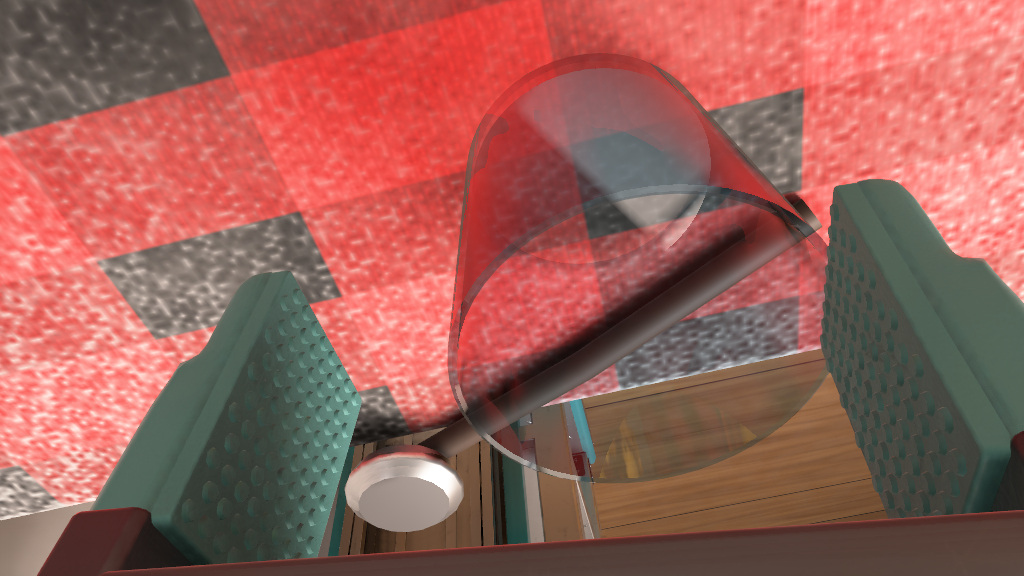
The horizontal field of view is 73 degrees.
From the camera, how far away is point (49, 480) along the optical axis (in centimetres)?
30.5

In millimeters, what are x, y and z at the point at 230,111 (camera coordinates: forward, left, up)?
(208, 85, 53)

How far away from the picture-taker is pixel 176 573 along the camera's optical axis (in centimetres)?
7.3

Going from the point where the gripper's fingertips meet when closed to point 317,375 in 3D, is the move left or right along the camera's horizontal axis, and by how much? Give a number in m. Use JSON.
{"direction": "left", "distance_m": 0.046}

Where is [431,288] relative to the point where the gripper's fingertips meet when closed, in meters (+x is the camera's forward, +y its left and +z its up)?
(0.122, 0.039, 0.004)

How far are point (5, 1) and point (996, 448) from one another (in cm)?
23.8

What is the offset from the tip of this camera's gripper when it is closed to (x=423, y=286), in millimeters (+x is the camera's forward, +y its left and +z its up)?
(121, 42, 4)

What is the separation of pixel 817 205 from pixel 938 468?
17.6 cm

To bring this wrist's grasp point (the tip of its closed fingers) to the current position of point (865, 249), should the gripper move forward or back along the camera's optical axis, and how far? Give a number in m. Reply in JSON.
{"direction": "back", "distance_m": 0.032}

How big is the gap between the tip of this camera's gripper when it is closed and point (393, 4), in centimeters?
11.2

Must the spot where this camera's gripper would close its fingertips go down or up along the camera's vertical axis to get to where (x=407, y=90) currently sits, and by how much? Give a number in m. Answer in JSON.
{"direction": "up", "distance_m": 0.063}

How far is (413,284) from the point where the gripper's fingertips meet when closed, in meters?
0.129

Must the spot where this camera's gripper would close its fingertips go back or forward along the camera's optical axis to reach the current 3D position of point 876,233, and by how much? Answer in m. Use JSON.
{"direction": "back", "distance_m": 0.032}

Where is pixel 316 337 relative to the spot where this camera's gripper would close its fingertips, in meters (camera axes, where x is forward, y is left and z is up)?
(0.004, 0.047, -0.006)

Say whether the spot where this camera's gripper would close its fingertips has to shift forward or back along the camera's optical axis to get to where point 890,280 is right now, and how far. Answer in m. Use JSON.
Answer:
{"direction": "back", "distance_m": 0.039}

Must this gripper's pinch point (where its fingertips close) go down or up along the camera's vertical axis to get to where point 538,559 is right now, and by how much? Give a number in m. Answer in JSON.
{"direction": "down", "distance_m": 0.022}

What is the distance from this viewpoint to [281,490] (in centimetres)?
11.5

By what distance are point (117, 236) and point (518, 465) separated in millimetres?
602

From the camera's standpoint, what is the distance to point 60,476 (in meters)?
0.304

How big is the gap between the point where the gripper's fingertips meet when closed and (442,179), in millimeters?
108
